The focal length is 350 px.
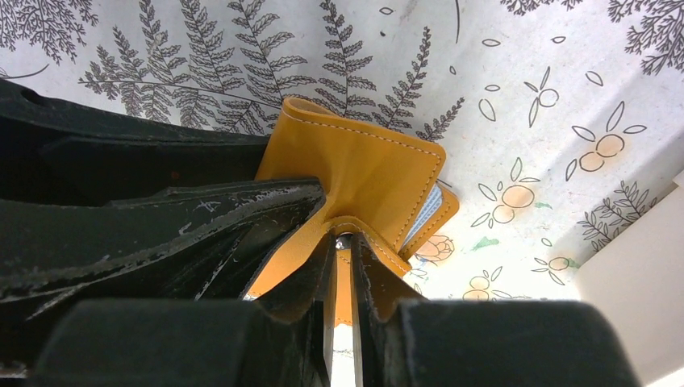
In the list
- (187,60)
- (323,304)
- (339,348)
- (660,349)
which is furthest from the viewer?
(339,348)

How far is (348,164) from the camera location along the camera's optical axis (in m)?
0.14

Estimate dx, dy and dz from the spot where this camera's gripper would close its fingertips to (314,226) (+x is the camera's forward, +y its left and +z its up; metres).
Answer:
(0.005, 0.013, 0.005)

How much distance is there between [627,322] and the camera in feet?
0.40

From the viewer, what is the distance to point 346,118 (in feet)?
0.46

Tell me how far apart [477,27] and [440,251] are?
0.10 meters

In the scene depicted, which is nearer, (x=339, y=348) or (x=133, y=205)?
(x=133, y=205)

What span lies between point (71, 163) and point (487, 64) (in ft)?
0.43

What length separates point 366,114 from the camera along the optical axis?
0.14 m

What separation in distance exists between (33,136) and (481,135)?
0.14 m

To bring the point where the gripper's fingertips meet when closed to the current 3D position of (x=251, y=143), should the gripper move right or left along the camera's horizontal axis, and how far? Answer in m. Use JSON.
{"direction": "left", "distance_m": 0.034}

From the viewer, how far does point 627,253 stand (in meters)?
0.14

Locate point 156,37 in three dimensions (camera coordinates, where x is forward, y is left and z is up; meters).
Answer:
(0.134, 0.073, 0.062)

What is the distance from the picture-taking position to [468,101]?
12.9 cm

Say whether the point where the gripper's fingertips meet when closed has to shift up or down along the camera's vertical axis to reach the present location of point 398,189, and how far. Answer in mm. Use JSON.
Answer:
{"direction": "up", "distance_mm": 21}

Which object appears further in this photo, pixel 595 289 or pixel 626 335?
pixel 595 289

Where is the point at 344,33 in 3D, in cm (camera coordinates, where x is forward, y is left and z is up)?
(12.3, 0.0, 5.8)

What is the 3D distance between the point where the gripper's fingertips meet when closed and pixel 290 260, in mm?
34

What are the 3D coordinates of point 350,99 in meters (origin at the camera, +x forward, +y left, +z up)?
(0.135, -0.002, 0.038)

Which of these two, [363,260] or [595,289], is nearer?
[363,260]

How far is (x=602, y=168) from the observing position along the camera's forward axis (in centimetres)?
13.4

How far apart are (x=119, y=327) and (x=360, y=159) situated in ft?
0.36

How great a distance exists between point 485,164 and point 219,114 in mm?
112

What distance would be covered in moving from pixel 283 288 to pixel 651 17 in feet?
0.45

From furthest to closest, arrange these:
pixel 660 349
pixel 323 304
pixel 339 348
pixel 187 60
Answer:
pixel 339 348 > pixel 187 60 > pixel 660 349 > pixel 323 304

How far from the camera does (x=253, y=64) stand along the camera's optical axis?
0.439ft

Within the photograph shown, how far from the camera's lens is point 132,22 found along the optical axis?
0.434 feet
